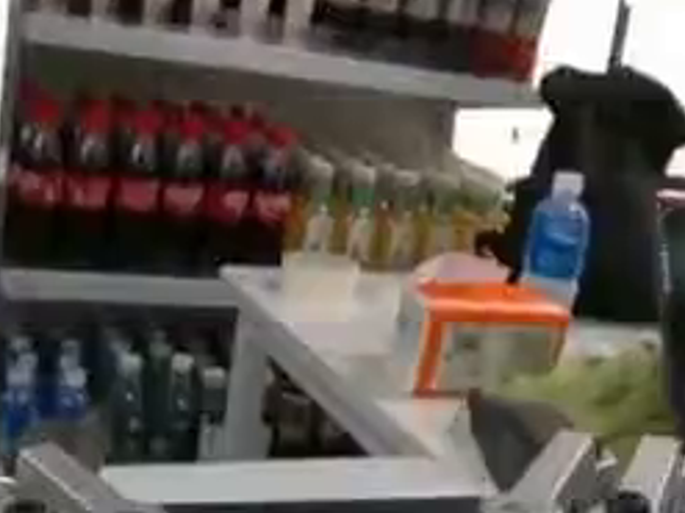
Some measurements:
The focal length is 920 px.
In this image, the depth of pixel column 392, row 284 is roughly 1.27 m.
In this image, the depth of pixel column 564, row 403 is roughly 0.74 m.
In this image, the depth of pixel column 364, row 23 is roughly 1.47 m.
In this image, the depth of pixel column 334, row 470 is roughly 0.66 m.
In this image, the depth of pixel column 586, row 156 is roughly 1.30 m.
In this image, the depth of pixel column 76, row 289 is roughly 1.29 m.
